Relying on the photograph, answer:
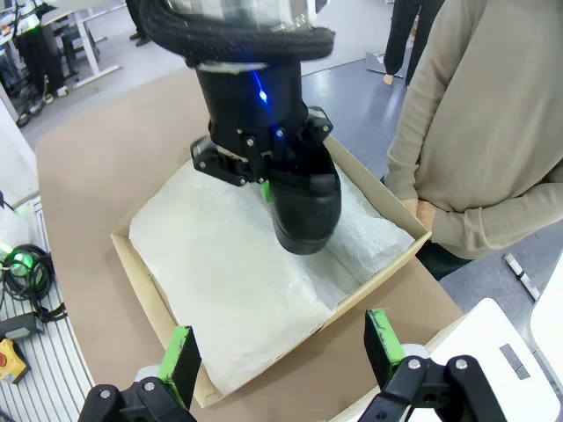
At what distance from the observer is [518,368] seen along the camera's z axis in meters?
0.340

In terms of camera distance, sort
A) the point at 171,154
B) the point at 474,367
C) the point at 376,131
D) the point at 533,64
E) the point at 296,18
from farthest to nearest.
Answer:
1. the point at 376,131
2. the point at 171,154
3. the point at 533,64
4. the point at 296,18
5. the point at 474,367

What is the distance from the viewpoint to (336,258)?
50.2cm

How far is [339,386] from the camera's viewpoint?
0.408 m

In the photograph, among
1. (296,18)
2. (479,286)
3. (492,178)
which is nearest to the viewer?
(296,18)

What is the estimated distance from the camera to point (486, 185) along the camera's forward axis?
1.417ft

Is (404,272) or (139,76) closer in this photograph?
(404,272)

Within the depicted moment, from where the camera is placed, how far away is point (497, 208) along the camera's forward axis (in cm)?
44.0

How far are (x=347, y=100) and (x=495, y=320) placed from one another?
1.824 meters

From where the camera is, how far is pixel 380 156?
1679 mm

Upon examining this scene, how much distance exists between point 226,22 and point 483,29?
379mm

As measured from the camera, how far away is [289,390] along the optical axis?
41.4 cm

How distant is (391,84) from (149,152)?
1.854 metres

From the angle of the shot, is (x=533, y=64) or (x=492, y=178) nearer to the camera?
(x=533, y=64)

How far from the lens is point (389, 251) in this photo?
44.1cm

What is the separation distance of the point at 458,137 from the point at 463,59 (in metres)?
0.124

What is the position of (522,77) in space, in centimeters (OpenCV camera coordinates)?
(31.5, -18.4, 29.4)

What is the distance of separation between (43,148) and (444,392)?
1.042m

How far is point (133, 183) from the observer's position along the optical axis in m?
0.641

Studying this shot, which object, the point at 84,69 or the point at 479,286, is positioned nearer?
the point at 479,286

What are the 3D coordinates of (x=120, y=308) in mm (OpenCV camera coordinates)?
(-276, 154, 506)

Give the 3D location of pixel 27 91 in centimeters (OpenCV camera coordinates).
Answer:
(-221.2, -114.7, 205.8)

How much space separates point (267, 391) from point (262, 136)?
0.356 m
